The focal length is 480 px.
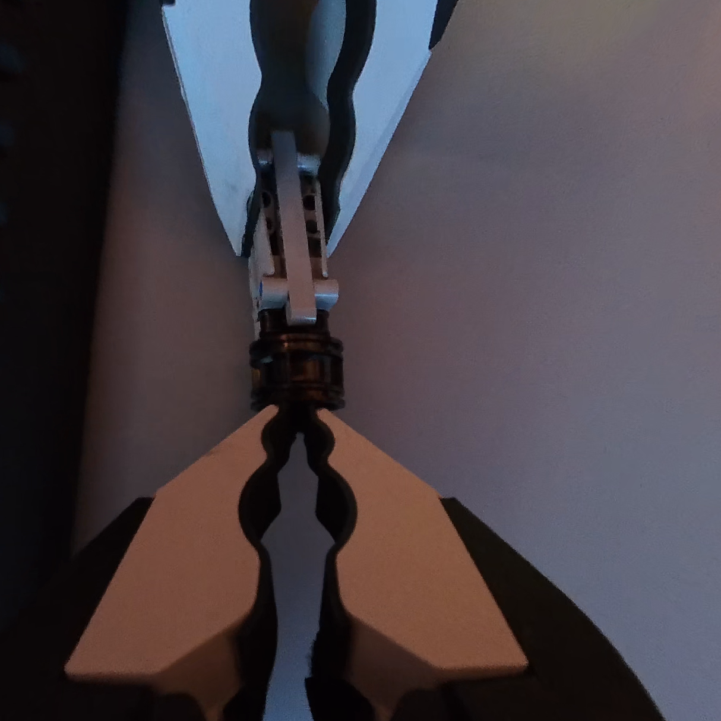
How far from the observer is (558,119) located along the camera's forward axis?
247 mm

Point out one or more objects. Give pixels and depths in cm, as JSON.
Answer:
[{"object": "grey table", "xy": [600, 304], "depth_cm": 23.6}, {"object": "grey assembly", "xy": [291, 242], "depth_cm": 15.3}]

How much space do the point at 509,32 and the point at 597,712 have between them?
263 mm

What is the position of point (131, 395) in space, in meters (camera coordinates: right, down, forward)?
(-0.074, 0.012, 0.145)

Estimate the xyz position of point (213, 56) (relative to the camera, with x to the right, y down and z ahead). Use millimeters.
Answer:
(-39, -74, 133)

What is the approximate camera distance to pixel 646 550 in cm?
21.8

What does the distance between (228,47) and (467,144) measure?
0.388ft

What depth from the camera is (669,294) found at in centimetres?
25.5

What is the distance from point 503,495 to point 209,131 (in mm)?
163

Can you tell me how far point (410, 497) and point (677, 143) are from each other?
0.870 ft

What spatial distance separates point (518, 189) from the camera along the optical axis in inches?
9.05

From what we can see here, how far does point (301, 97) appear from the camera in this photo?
19.5cm

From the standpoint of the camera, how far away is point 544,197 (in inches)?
9.24

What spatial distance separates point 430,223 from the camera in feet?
0.681

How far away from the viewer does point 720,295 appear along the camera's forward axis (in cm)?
27.0
